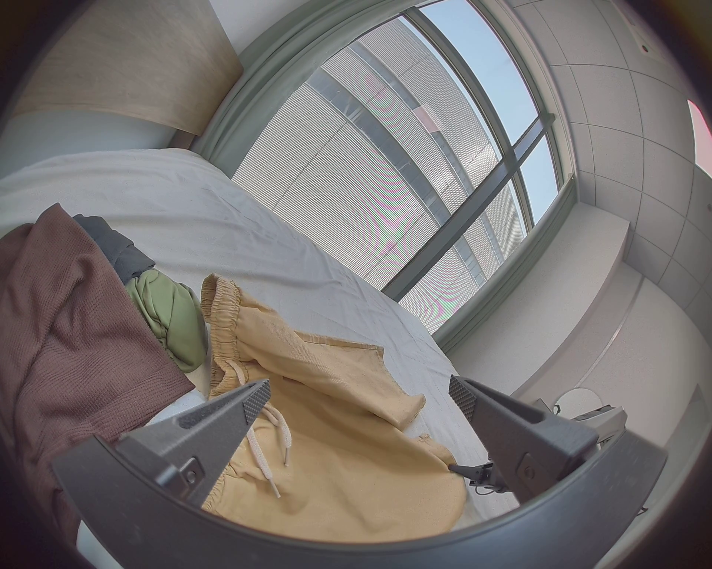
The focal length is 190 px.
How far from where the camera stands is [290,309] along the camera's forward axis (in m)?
0.401

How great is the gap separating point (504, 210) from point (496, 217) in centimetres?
13.0

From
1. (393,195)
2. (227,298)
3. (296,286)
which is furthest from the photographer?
(393,195)

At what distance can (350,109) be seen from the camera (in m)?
0.861

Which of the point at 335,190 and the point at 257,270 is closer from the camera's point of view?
the point at 257,270

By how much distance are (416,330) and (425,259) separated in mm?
560

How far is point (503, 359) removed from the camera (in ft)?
4.990

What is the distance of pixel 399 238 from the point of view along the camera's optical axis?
4.508 feet

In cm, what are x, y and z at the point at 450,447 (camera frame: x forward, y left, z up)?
(37.4, -24.8, -42.6)

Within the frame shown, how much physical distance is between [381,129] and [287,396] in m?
1.336

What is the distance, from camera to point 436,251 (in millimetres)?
1391

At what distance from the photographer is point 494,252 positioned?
5.348ft

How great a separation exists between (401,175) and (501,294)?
156.3 cm

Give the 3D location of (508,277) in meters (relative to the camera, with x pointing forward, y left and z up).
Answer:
(1.621, -1.546, 0.072)

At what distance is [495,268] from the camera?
5.666 feet

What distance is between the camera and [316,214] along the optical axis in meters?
1.115

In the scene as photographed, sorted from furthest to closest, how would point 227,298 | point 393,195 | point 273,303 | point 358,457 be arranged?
1. point 393,195
2. point 273,303
3. point 358,457
4. point 227,298

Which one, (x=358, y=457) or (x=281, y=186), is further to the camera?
(x=281, y=186)

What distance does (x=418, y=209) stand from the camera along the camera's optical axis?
130.1 cm

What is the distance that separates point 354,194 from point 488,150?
1.246m

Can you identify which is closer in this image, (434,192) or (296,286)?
(296,286)

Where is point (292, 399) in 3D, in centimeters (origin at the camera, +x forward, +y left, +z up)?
(20.3, 7.6, -13.8)

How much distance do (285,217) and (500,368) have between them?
87.94 inches
